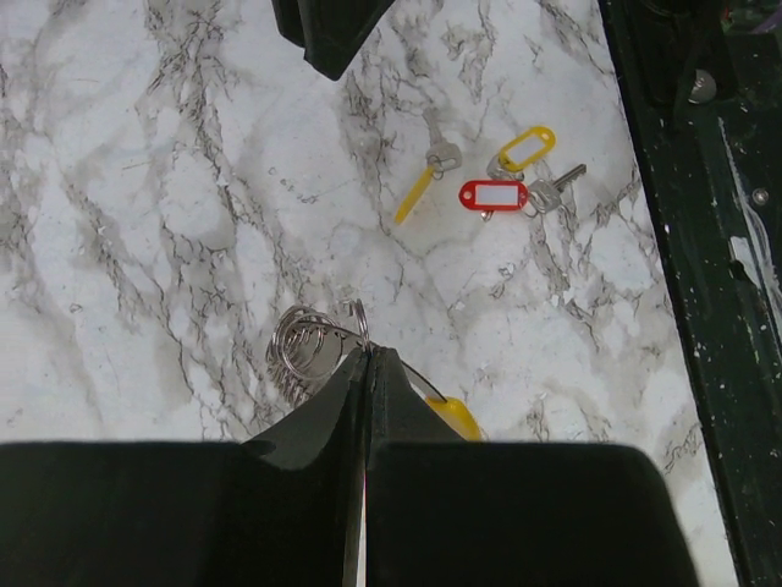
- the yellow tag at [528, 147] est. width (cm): 2
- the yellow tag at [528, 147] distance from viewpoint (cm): 36
